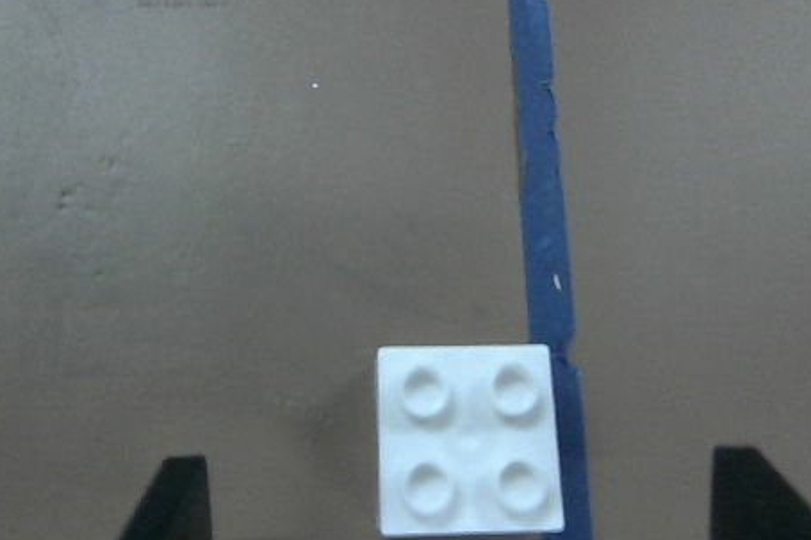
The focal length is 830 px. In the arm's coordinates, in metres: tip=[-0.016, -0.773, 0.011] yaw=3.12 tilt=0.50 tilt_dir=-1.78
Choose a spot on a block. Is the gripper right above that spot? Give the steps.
Block: at (467, 416)
Spot straight below the gripper: (454, 473)
Offset right in the image ≈ 0.000 m
Offset up in the image ≈ 0.009 m
Image right, in the arm's axes = (cos(yaw), sin(yaw)) = (cos(3.12), sin(3.12)) = (-1.000, 0.022)
Image up, in the arm's axes = (-sin(yaw), cos(yaw)) = (-0.022, -1.000)
Move = offset right × image right + offset up × image up = 0.000 × (-1.000, 0.022) + 0.009 × (-0.022, -1.000) = (0.000, -0.009) m
Goal = tip + move = (-0.016, -0.773) + (0.000, -0.009) = (-0.016, -0.782) m
Distance to move = √(0.000² + (-0.009)²) = 0.009 m
Lined up (within 0.02 m)? 0.009 < 0.02, so yes
